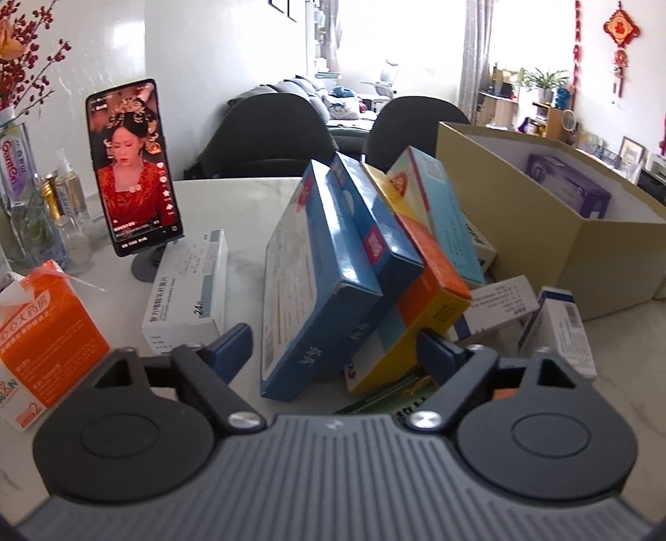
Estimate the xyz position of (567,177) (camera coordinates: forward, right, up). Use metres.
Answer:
(0.340, 0.333, 0.118)

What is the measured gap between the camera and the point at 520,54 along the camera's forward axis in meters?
2.935

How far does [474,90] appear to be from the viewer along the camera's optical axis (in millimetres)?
3871

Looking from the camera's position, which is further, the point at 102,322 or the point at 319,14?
the point at 319,14

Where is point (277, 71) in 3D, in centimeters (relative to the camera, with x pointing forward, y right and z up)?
(202.1, -43.4, 143.2)

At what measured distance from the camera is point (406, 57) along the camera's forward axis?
3.761m

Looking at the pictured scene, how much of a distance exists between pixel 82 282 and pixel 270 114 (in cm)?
92.4

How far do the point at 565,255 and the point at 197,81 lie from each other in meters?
1.170

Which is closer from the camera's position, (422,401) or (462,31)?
(422,401)

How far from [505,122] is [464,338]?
445.5 cm

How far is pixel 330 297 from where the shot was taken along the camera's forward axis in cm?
14.0

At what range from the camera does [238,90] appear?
130.8 cm

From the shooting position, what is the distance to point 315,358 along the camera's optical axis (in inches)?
6.48

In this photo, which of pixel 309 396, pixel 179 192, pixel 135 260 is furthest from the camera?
pixel 179 192

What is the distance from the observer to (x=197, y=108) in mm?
946

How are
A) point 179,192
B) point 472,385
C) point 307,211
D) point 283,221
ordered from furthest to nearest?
point 179,192, point 283,221, point 307,211, point 472,385

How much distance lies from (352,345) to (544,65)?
13.502 feet

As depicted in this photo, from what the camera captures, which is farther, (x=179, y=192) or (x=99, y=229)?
(x=179, y=192)

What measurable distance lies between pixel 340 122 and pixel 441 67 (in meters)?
2.593

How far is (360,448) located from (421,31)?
16.291 ft

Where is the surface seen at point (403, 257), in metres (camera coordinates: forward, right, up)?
(0.154, 0.035, 0.001)

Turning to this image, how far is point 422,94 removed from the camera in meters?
4.062

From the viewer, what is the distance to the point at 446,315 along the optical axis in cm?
15.4
